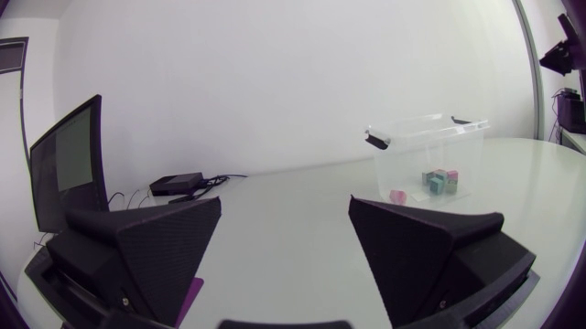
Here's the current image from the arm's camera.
Find the distance between the spot at pixel column 345, row 112 and the spot at pixel column 247, row 182. Use centimeters. Round it. -> distance from the spot at pixel column 345, row 112 to the spot at pixel column 247, row 182 is roughly 46 cm
How far from the camera would you say the spot at pixel column 269, row 20 is? Use centimeters. Round it. -> From where the picture was taken, the spot at pixel column 269, row 20 is about 70 cm away.
I need the actual distance from the spot at pixel column 269, row 20 to the spot at pixel column 367, row 148, not the on-screen one. Use centimeters. Round it. -> The spot at pixel column 269, row 20 and the spot at pixel column 367, row 148 sit about 63 cm from each other.
How far away does the spot at pixel column 247, row 182 sit from the point where this was shot? Use centimeters. Round it. -> The distance between the lens and the spot at pixel column 247, row 182 is 78 cm.
Find the depth of the spot at pixel column 385, row 95. Use centimeters. Round it. -> The spot at pixel column 385, row 95 has a depth from the camera of 71 cm.
what depth is the spot at pixel column 225, row 47 at
Use centimeters. Round it. -> The scene depth at the spot at pixel column 225, row 47 is 75 cm.
Camera distance of the spot at pixel column 345, row 112? Use centimeters. Round it. -> Seen from the camera, the spot at pixel column 345, row 112 lies at a depth of 75 cm.
What is the depth value of the spot at pixel column 272, row 25? Use centimeters. Round it. -> The spot at pixel column 272, row 25 has a depth from the camera of 70 cm.
